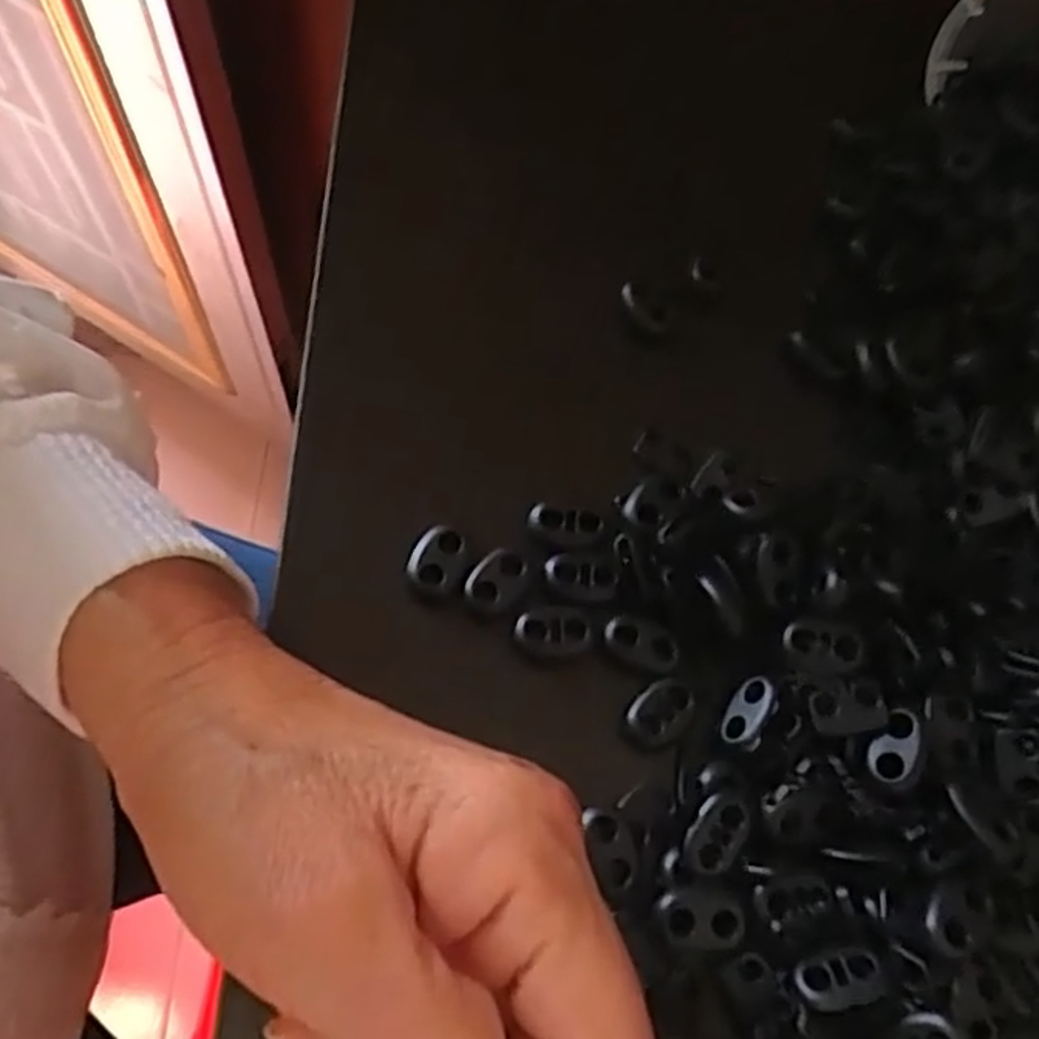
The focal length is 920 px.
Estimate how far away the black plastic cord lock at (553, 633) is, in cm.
24.1
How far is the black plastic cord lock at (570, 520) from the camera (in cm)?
25.2
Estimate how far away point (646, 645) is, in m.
0.237
